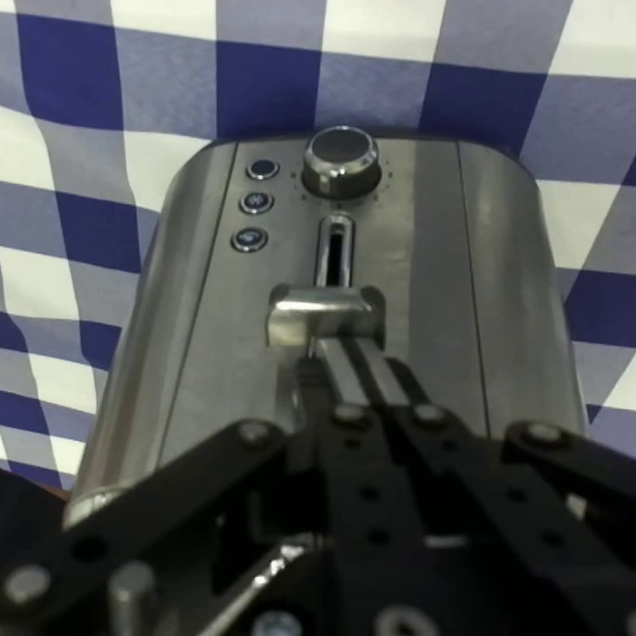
Not the length, the width: how wide is the round knob?
24 millimeters.
How far does the lever lie from the point of view of this shot?
167 millimeters.
